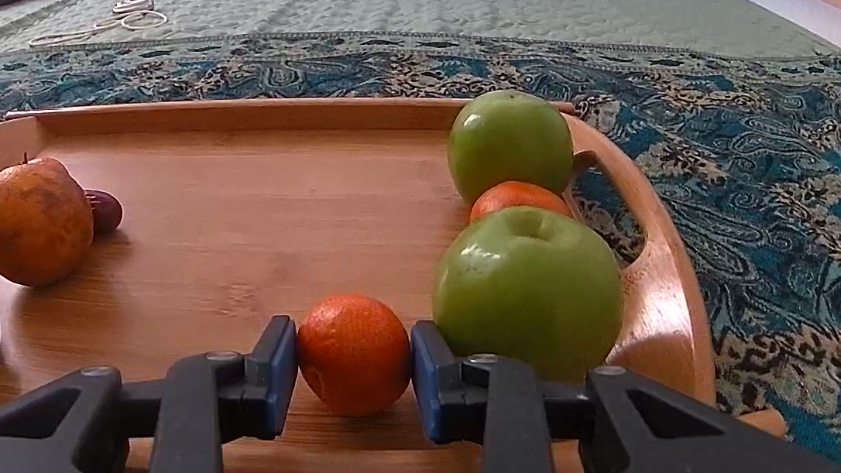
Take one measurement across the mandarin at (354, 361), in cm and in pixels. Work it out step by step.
Physical size ≈ 3.1 cm
Edges: (349, 294), (358, 416)
Size in the image = √((358 - 349)² + (416 - 294)²) = 122 px
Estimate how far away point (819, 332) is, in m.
0.17
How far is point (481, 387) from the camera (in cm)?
10.1
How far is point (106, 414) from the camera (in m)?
0.07
